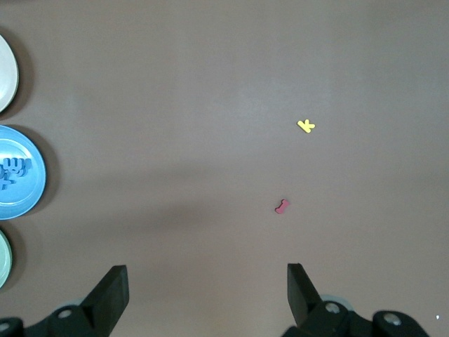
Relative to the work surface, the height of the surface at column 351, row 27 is 0 millimeters.
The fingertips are 429 millimeters off the work surface.
